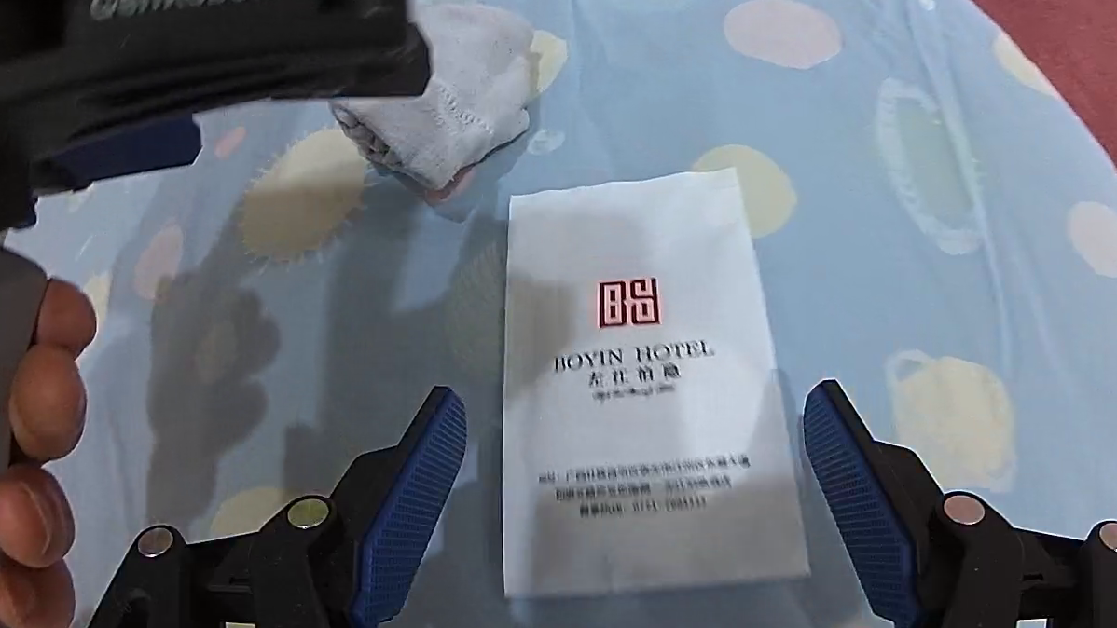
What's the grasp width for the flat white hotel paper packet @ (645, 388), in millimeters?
about 69 mm
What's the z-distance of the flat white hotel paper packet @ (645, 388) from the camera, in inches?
about 5.5 in
